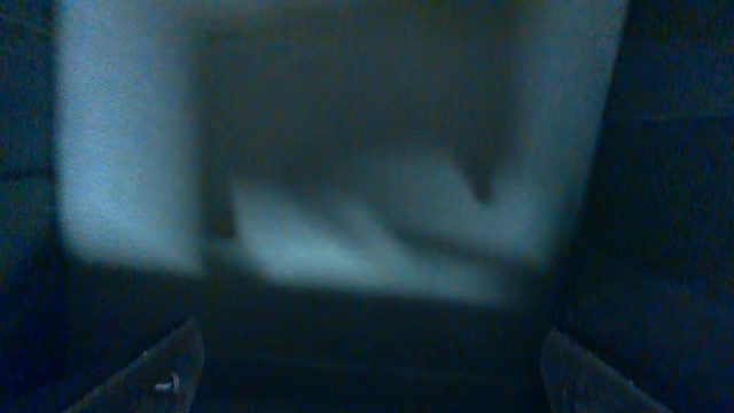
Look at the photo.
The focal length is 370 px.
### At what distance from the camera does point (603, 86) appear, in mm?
129 mm

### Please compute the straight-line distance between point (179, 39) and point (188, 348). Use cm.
9.3 cm

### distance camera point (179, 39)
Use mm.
117 mm

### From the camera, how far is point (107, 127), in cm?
12.0 cm

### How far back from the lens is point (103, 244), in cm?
12.7 cm

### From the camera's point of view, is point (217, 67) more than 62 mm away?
Yes

